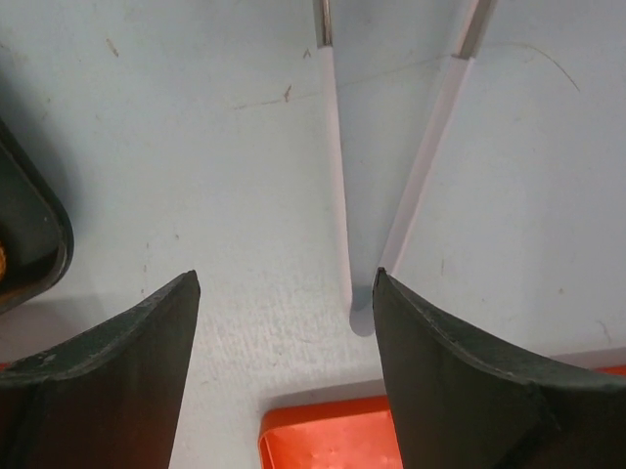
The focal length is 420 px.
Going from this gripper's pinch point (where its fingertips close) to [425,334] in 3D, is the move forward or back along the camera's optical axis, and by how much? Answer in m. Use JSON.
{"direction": "back", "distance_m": 0.055}

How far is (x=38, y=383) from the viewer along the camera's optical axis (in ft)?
0.179

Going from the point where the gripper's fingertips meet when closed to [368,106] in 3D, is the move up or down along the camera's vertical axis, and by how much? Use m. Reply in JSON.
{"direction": "up", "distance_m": 0.080}

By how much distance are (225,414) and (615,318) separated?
0.802ft

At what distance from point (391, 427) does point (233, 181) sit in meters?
0.186

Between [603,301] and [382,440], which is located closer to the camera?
[603,301]

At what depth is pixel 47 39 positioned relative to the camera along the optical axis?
19.8 centimetres

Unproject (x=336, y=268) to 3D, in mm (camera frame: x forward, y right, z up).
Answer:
(240, 13, -19)

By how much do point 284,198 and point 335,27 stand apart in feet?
0.285

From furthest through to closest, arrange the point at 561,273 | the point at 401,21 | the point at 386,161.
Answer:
the point at 561,273
the point at 386,161
the point at 401,21

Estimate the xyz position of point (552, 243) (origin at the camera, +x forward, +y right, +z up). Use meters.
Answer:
(0.235, 0.129, -0.005)

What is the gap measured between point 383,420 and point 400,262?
109 millimetres

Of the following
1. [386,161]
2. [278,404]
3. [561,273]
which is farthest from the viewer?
[278,404]

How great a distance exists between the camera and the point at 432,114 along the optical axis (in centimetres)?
21.1

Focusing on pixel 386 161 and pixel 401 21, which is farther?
pixel 386 161

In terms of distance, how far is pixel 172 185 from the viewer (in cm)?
22.3

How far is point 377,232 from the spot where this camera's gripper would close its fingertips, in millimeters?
96

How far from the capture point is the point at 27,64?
0.661 ft

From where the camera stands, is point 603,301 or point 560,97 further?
point 603,301

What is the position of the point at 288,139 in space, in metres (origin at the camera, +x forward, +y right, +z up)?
(0.215, -0.013, 0.049)

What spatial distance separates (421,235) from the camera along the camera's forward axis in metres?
0.233

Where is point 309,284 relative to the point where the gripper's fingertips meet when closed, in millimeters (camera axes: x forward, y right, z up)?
(94, 8, -12)

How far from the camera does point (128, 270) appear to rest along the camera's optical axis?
0.240 meters

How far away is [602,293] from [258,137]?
210 mm

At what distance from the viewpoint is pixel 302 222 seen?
0.230 metres

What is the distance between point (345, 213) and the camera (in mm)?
228

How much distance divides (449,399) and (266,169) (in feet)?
0.530
